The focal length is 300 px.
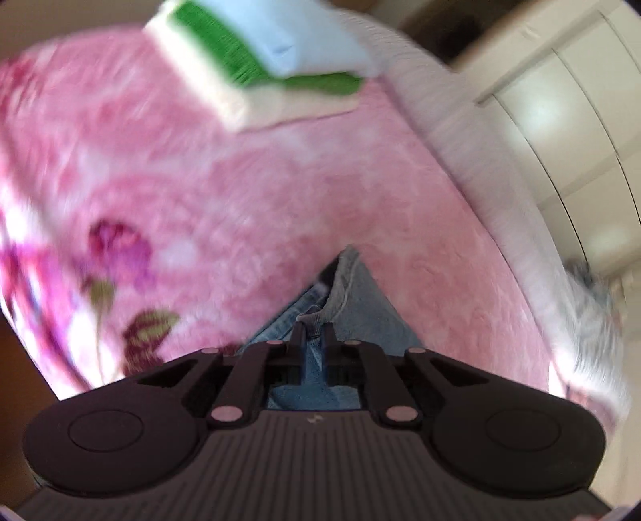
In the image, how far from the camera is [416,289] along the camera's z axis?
0.389 m

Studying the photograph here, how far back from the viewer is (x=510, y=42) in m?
1.139

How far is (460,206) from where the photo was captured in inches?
25.15

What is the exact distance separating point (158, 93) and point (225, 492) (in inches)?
13.48

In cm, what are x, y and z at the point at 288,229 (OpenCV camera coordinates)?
(-2.9, -2.7, 29.8)

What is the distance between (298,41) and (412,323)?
343 millimetres

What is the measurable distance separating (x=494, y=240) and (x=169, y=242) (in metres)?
0.737

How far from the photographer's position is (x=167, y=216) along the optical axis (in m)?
0.218

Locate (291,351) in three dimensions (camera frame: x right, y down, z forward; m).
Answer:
(-0.009, 0.034, 0.103)

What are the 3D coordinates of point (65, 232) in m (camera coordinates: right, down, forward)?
(-0.182, -0.018, 0.156)

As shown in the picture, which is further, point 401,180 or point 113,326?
point 401,180

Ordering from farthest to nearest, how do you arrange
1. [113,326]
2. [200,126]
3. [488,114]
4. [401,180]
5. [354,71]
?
[488,114]
[401,180]
[354,71]
[200,126]
[113,326]

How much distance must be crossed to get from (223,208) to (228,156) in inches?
2.55

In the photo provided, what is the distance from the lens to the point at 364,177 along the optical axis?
1.430 ft

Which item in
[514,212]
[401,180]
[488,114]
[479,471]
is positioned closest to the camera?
[479,471]

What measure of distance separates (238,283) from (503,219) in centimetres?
68.7

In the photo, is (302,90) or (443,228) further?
(443,228)

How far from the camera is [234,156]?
0.944ft

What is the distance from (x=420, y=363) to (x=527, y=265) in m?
0.782

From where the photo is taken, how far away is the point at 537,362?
61.0 cm

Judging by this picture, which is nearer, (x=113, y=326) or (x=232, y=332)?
(x=113, y=326)

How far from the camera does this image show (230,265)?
0.790 feet

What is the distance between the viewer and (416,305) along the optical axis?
374 mm
